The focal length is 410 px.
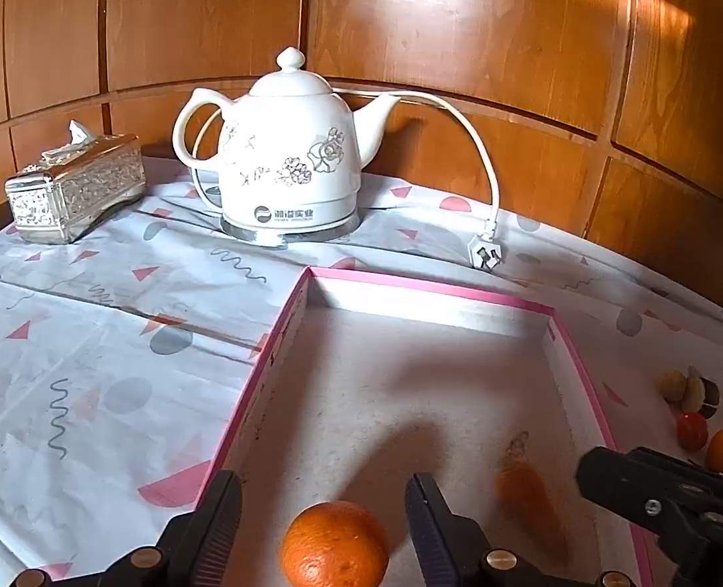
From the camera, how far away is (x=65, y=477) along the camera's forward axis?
0.148m

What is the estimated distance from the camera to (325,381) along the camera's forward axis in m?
0.228

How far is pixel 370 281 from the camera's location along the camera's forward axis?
0.944ft

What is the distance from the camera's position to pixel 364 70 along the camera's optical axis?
461 millimetres

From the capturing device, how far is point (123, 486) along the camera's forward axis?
0.499ft

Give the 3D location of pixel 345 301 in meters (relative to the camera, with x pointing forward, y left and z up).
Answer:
(0.293, 0.011, -0.006)

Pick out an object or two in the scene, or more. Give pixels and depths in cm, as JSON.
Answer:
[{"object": "silver tissue box", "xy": [77, 189], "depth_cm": 38.7}, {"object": "pink-rimmed white tray", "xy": [289, 321], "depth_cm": 24.7}, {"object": "white electric kettle", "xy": [289, 162], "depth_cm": 35.8}, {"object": "orange", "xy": [335, 551], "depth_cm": 11.0}, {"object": "small carrot", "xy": [530, 504], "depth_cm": 16.0}]

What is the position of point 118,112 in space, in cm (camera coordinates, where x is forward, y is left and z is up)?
(57.0, 40.3, 34.1)

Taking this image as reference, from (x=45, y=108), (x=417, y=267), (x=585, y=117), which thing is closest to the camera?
(x=417, y=267)

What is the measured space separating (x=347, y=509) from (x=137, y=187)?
0.533 meters

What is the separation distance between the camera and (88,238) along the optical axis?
0.399 metres

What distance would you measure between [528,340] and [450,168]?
0.921 ft

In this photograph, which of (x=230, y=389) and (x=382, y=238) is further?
(x=382, y=238)

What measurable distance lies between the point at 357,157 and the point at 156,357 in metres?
0.271

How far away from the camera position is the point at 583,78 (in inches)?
15.21

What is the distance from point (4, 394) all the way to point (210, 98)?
1.087 ft

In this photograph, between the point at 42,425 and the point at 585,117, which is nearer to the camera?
the point at 42,425

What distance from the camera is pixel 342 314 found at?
289mm
